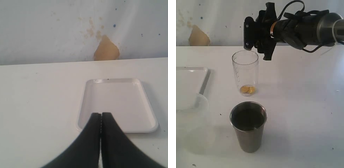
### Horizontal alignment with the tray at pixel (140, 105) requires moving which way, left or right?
right

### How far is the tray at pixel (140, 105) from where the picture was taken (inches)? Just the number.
17.4

